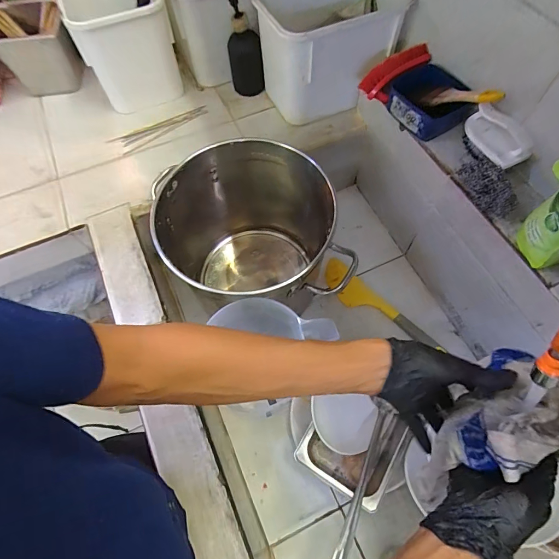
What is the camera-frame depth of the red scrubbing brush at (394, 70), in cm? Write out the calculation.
Opposite edges: (367, 98), (424, 43)
Real size across the line of sight ≈ 15.4 cm
Size in pixels = √((424 - 367)² + (98 - 43)²) = 79 px
Focal length ≈ 360 px
Depth = focal length × real size / size in pixels = 360 × 15.4 / 79 = 70.2 cm
